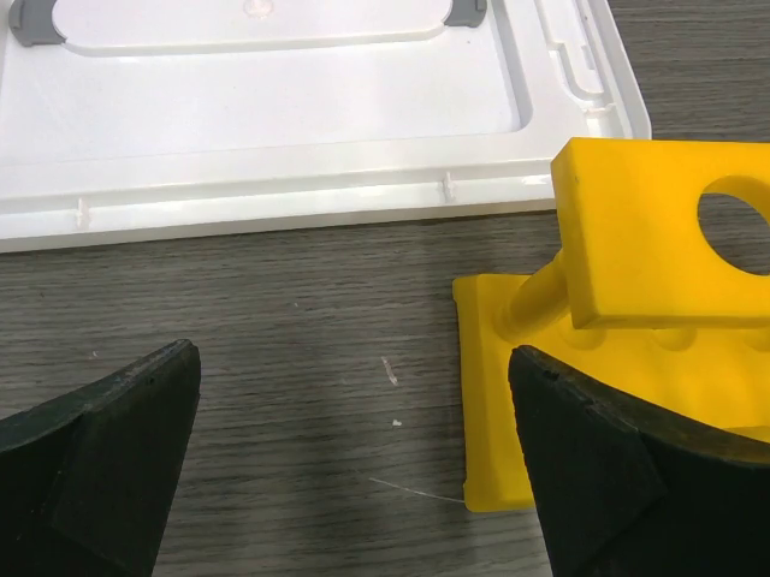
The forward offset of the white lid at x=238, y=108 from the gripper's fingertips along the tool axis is 10.7 centimetres.
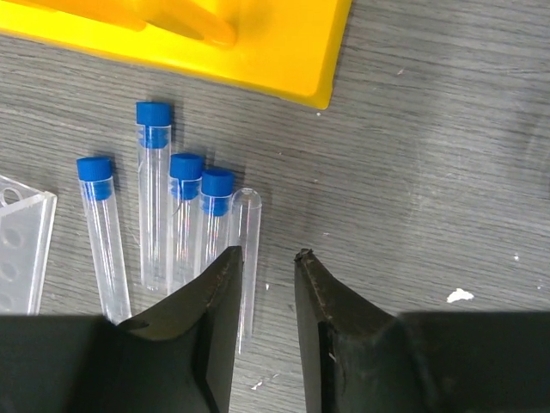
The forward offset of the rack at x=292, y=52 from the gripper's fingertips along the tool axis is 3.8 centimetres.
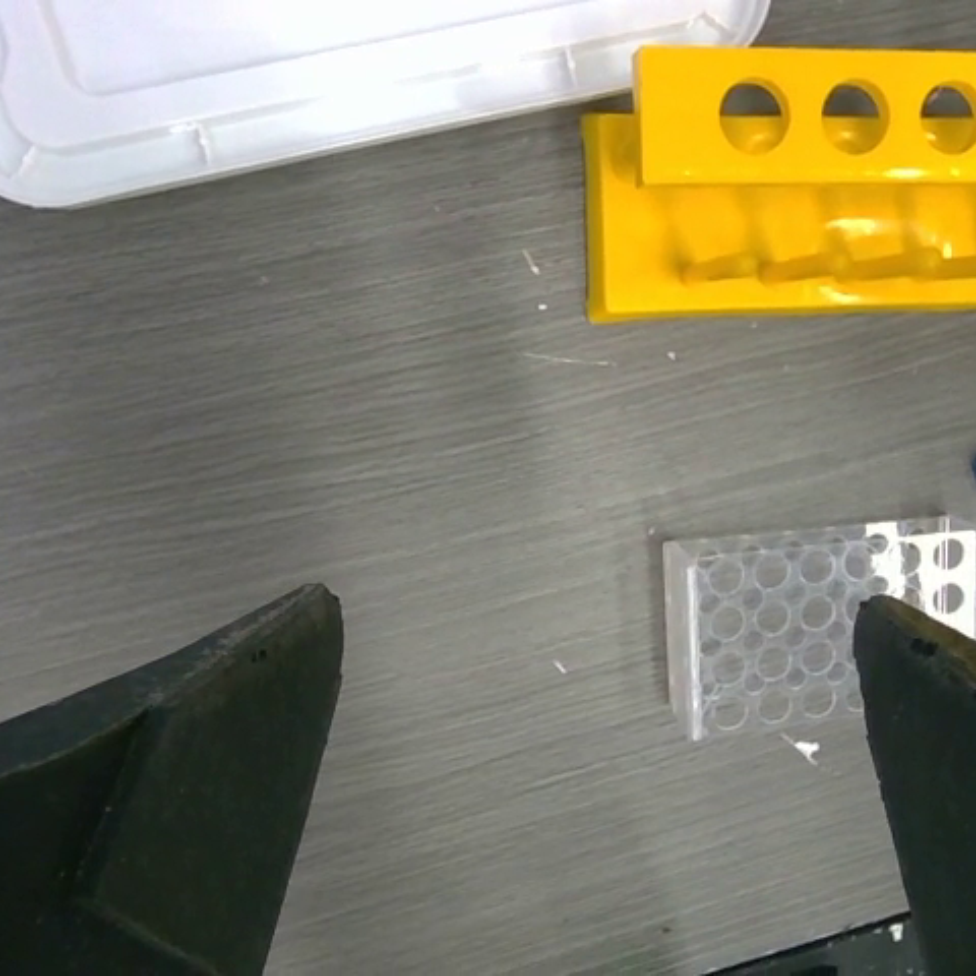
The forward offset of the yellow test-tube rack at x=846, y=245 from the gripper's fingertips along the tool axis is 21.8 centimetres.
